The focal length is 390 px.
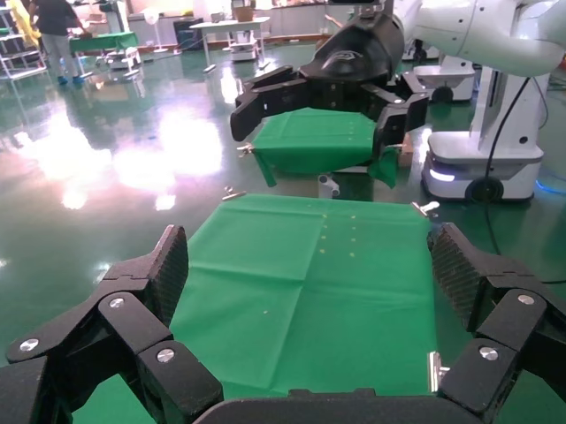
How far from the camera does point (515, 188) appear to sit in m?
2.160

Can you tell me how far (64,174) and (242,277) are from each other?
2711 mm

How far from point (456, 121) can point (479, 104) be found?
1641mm

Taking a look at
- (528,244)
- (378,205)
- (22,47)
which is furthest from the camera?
(22,47)

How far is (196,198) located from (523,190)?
199.7 centimetres

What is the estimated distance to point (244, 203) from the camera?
1122 mm

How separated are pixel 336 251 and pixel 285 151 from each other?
0.682 metres

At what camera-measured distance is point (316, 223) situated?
1031 mm

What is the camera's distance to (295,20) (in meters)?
6.908

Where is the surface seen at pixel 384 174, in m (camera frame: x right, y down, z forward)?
(0.404, -0.150, 1.538)

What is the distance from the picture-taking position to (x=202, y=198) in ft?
8.569

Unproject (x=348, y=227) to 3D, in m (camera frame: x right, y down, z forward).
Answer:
(0.170, 0.041, 1.007)

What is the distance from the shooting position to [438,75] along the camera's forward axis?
4.019m

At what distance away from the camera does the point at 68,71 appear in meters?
5.876

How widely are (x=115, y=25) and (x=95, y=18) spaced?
31.4 cm

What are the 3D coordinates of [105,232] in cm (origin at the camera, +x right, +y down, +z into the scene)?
(-105.8, 12.5, 229.3)

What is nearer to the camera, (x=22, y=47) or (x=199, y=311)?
(x=199, y=311)

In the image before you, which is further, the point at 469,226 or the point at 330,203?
the point at 469,226

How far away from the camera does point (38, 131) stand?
3821mm

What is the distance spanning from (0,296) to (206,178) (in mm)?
1454

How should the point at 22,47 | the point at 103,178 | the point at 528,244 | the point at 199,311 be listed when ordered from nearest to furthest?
the point at 199,311
the point at 528,244
the point at 103,178
the point at 22,47

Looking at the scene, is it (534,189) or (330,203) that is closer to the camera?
(330,203)

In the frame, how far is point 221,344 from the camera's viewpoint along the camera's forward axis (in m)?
0.695
